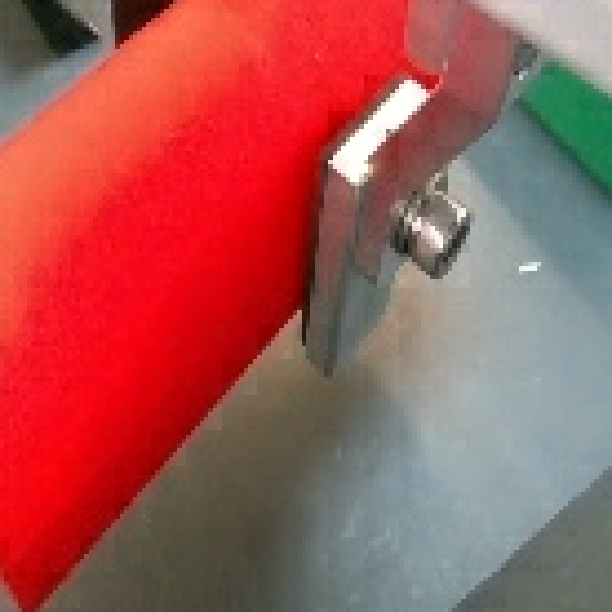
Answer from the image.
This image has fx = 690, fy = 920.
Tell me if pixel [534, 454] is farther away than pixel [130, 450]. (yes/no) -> yes
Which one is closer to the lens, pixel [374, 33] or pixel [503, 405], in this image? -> pixel [374, 33]
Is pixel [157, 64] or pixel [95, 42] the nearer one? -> pixel [157, 64]
